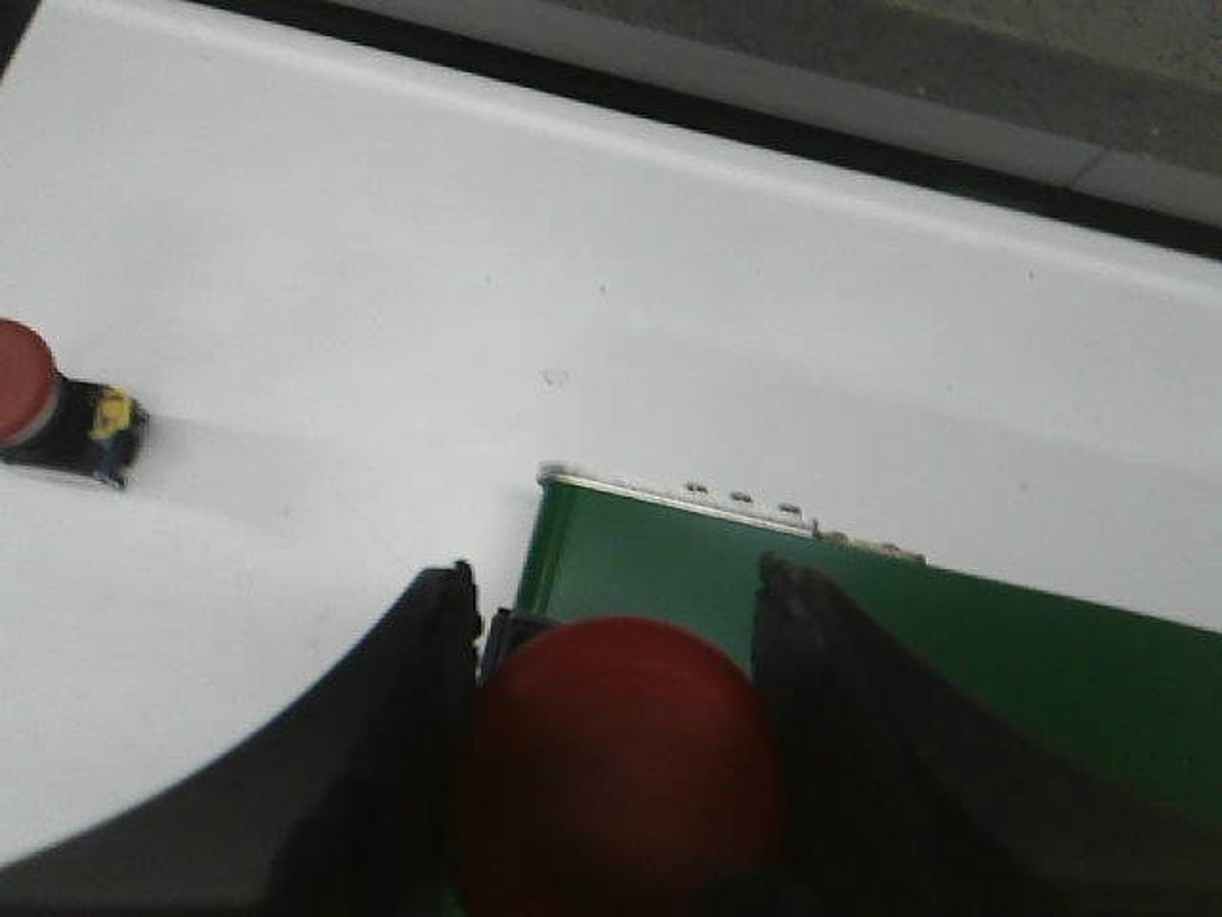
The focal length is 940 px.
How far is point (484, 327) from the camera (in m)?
0.350
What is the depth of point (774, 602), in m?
0.102
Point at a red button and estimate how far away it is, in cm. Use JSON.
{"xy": [41, 402], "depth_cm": 25.3}
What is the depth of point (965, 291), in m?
0.378
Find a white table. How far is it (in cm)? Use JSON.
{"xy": [573, 247], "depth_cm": 36.4}
